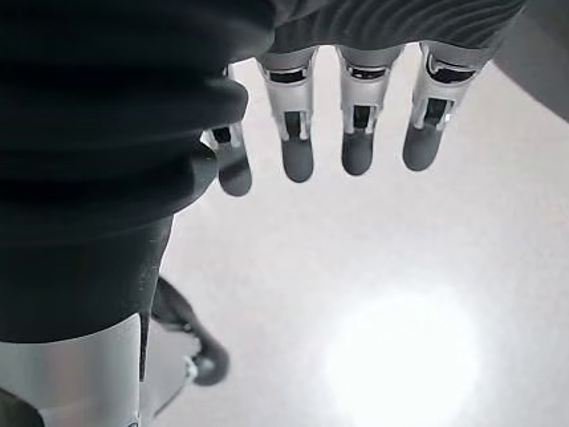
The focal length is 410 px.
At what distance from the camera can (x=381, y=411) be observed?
57.0cm

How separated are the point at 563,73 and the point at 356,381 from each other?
65.5 cm

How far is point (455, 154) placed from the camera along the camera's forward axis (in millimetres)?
666

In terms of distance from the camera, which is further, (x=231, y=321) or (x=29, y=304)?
(x=231, y=321)

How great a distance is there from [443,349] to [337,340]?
0.546 ft

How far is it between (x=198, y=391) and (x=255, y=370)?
8.4 cm

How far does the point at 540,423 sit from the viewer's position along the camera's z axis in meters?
0.567

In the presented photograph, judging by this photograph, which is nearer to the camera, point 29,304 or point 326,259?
point 29,304

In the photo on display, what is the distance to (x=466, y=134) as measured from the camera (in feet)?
2.215

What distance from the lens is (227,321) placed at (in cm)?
60.0

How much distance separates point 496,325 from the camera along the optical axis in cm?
60.1

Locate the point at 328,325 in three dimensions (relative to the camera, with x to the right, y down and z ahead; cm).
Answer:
(6.8, 17.2, 59.9)

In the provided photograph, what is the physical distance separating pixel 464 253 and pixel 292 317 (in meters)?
0.296

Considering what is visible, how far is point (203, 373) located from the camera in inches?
22.91

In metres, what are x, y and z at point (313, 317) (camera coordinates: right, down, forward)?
(0.046, 0.160, 0.602)

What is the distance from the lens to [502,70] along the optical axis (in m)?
0.704

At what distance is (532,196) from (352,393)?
442 millimetres

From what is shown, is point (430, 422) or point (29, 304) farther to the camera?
point (430, 422)

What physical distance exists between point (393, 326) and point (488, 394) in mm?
180

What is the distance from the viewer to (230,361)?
0.587 meters

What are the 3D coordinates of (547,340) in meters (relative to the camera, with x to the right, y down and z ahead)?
(0.421, 0.203, 0.597)
